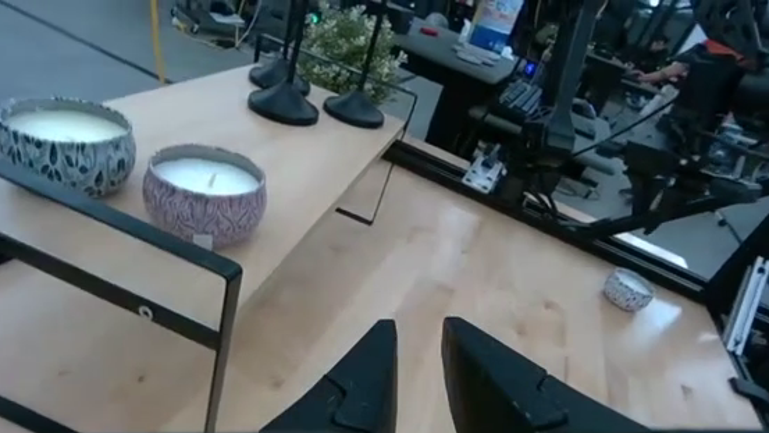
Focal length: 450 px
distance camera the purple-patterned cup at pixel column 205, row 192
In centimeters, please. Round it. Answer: 21
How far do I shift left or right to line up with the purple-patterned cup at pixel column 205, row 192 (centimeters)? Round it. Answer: left 9
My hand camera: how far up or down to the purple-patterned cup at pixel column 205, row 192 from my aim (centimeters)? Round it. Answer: up 1
